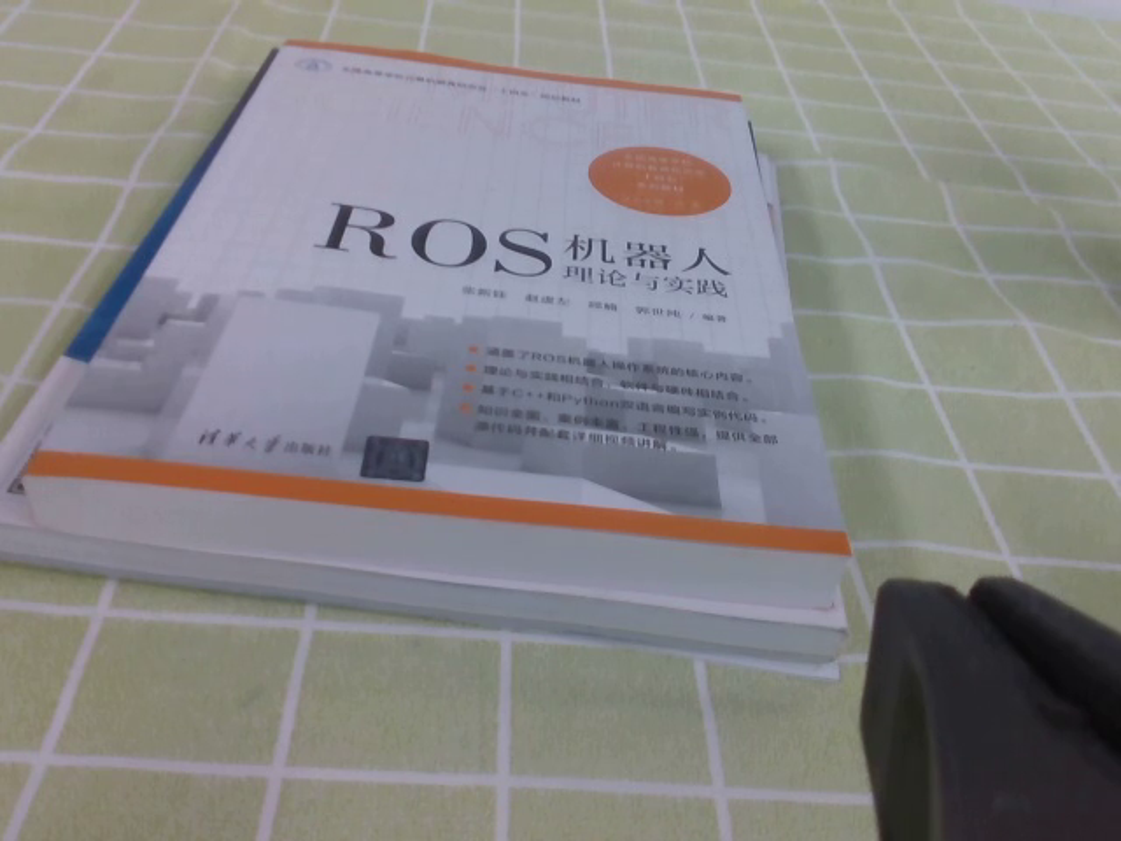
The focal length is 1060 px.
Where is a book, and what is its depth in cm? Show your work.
Location: (473, 351)
Opposite edges: (107, 292), (810, 387)
Apparent size = sqrt((810 - 107)**2 + (387 - 292)**2) = 709 px
Actual size ~ 21.3 cm
Depth = focal length * actual size / apparent size = 1060 * 21.3 / 709 = 31.8 cm
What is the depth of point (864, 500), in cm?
31.5
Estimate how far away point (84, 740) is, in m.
0.248
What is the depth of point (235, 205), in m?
0.359
